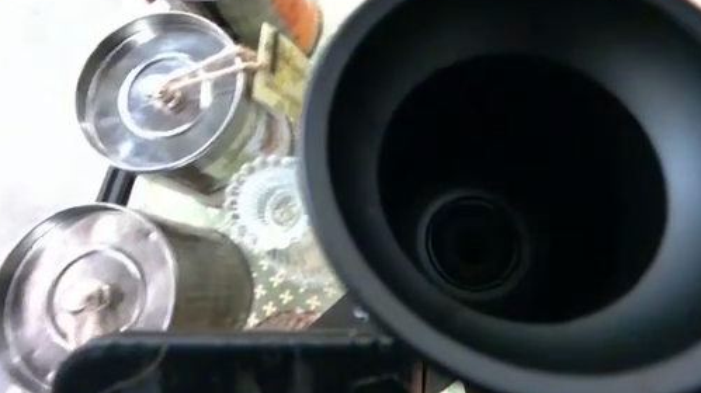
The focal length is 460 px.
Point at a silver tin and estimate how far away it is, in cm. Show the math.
Pixel: (187, 143)
Edge pixels: (108, 159), (225, 74)
Apparent size = sqrt((225 - 108)**2 + (159 - 74)**2) = 145 px
Real size ~ 5.9 cm
Depth = focal length * real size / apparent size = 460 * 5.9 / 145 = 18.7 cm
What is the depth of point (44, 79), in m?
1.375
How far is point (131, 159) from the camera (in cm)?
18.6
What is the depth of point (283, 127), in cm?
24.5
